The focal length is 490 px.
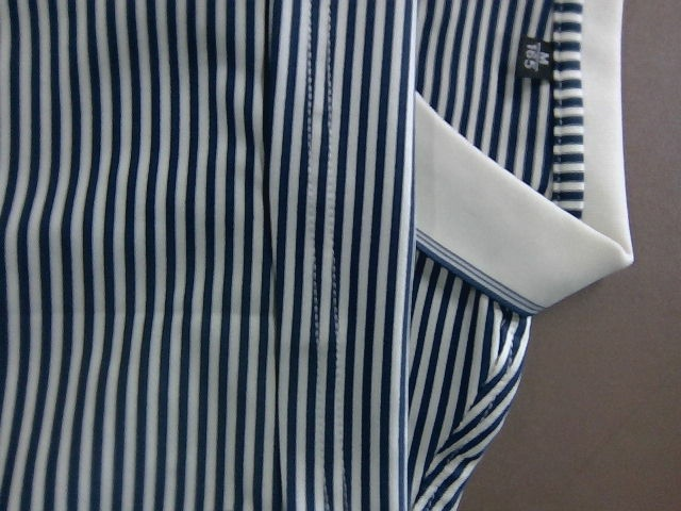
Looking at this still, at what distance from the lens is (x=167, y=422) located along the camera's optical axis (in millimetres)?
158

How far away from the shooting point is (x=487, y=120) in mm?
176

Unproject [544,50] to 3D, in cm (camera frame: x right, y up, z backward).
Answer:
(7.2, 7.2, -17.4)

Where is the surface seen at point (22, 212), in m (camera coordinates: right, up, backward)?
(-0.099, 0.013, -0.152)

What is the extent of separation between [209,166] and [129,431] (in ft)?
0.290

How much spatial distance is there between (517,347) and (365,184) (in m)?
0.079

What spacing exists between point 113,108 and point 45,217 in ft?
0.133

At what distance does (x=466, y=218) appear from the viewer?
0.170 m

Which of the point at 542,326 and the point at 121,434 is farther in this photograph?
the point at 542,326

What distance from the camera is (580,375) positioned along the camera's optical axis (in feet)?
0.604

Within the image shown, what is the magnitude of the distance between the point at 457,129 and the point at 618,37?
2.80 inches

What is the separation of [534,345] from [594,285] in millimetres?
33

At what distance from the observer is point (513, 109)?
0.578ft

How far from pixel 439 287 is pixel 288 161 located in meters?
0.068

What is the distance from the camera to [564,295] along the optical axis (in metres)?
0.172

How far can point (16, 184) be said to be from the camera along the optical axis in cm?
15.4

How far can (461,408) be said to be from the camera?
6.69 inches

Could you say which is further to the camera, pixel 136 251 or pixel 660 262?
pixel 660 262

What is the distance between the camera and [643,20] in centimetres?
18.9

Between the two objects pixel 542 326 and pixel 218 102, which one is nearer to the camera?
pixel 218 102

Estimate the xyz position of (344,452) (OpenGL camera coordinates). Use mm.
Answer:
(1, -65, -160)
